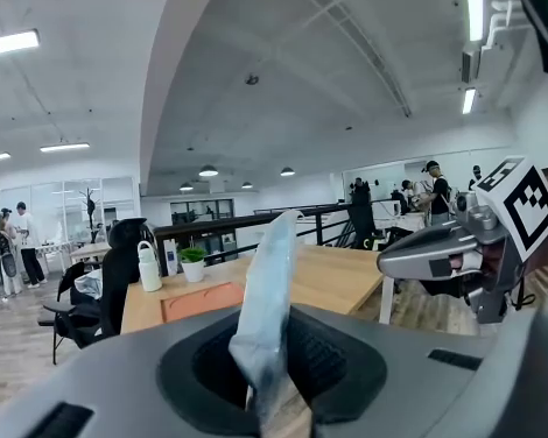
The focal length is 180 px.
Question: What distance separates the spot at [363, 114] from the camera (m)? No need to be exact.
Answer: About 4.5 m from the camera.

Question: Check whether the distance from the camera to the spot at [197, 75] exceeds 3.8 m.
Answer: No

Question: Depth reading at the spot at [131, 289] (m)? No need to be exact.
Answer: It's about 0.7 m away.

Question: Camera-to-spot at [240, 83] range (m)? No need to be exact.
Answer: That's 2.9 m.

